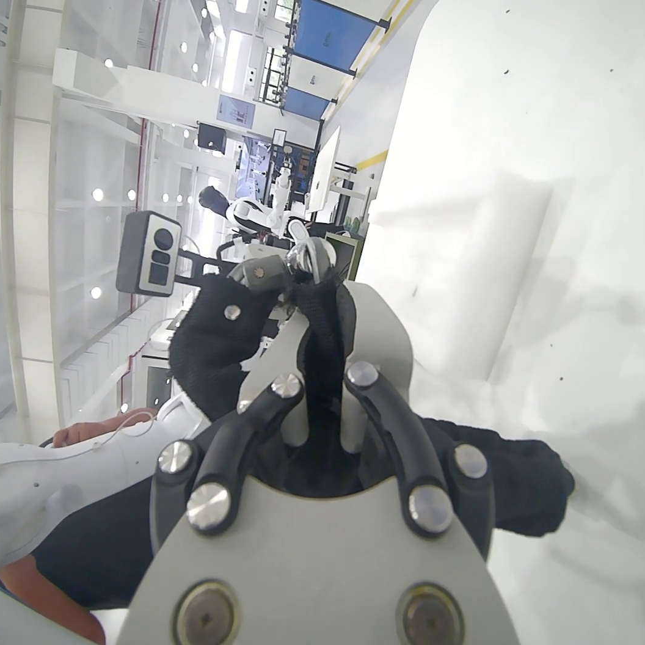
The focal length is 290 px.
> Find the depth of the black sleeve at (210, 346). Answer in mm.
Depth: 114 mm.
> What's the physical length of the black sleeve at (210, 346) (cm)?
4.9 cm.
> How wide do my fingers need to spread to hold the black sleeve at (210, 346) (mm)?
Just about 30 mm.
